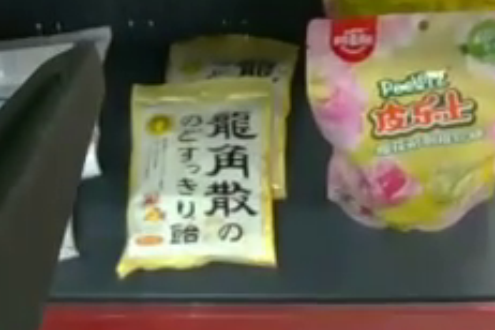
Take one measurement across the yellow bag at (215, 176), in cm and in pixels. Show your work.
True size ≈ 12.6 cm
Edge pixels: (129, 178), (269, 175)
Size in pixels = √((269 - 129)² + (178 - 175)²) = 140 px
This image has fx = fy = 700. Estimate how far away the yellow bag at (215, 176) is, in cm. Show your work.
Depth = focal length · true size / size in pixels = 700 · 12.6 / 140 = 63.0 cm
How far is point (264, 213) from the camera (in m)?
0.612
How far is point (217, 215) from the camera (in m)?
0.608
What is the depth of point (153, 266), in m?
0.584
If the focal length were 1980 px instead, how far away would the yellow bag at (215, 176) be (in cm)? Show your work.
Depth = focal length · true size / size in pixels = 1980 · 12.6 / 140 = 178.2 cm
